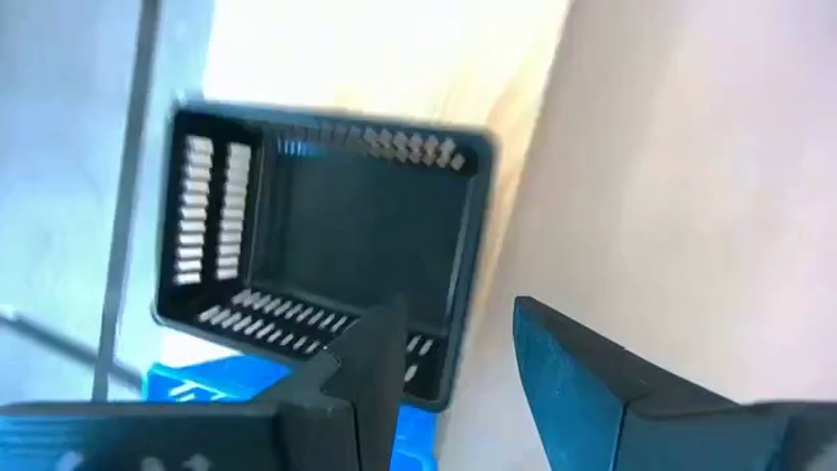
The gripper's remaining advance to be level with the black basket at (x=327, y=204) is 173 mm.
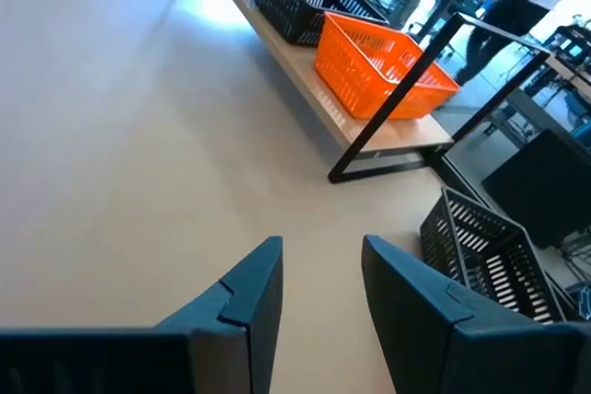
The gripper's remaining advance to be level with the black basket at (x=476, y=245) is 245 mm.
